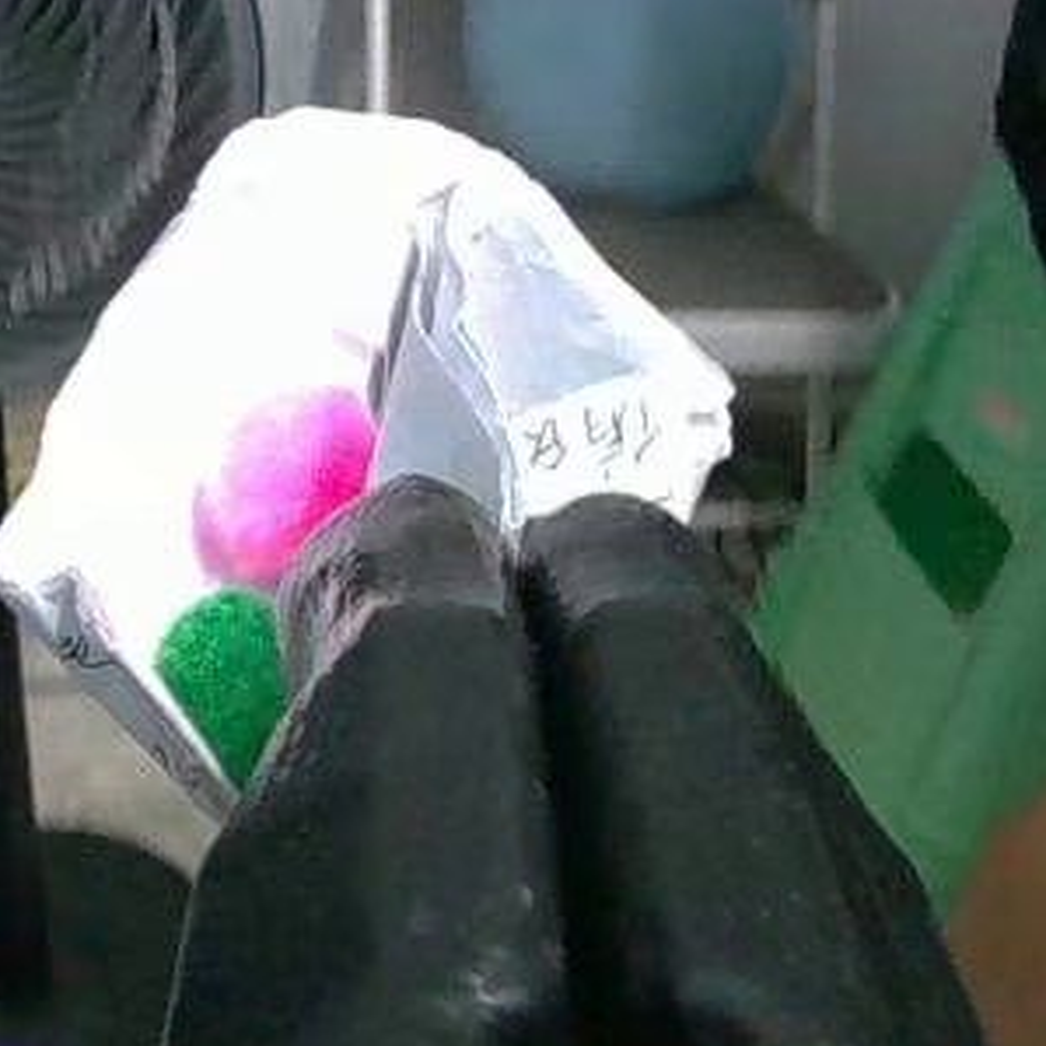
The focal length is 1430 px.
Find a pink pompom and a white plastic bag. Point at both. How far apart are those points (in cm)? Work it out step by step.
Pink pompom: pixel (299, 460), depth ~ 13.3 cm
White plastic bag: pixel (383, 260), depth ~ 14.1 cm
Gap across the image ~ 2.1 cm
Depth gap = 14.1 - 13.3 = 0.8 cm
Distance = sqrt(gap across the image**2 + depth gap**2) = sqrt(2.1**2 + 0.8**2) = 2.2 cm
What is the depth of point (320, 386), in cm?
13.6
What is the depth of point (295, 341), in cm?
13.8
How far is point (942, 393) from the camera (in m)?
0.963
